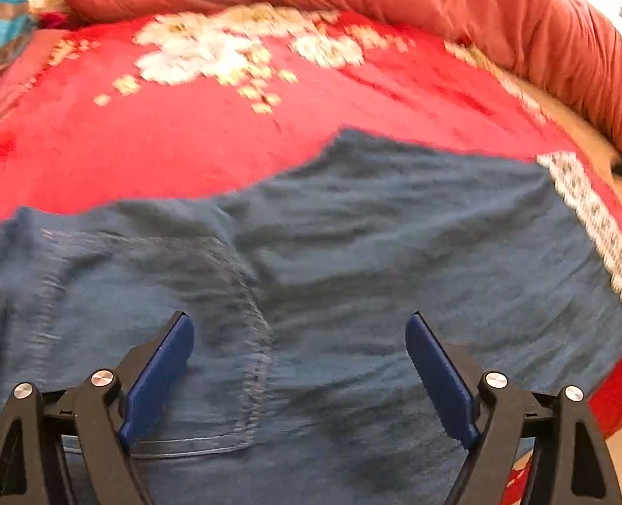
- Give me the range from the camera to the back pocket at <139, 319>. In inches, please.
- Approx. 4.5in.
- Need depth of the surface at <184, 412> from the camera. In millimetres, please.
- Approx. 98mm.
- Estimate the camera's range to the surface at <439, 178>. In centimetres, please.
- Approx. 20.8cm.
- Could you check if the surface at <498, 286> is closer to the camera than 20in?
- Yes.
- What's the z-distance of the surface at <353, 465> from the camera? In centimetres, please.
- Approx. 10.2cm.
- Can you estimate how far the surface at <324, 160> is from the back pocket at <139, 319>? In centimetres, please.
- Approx. 14.1cm.
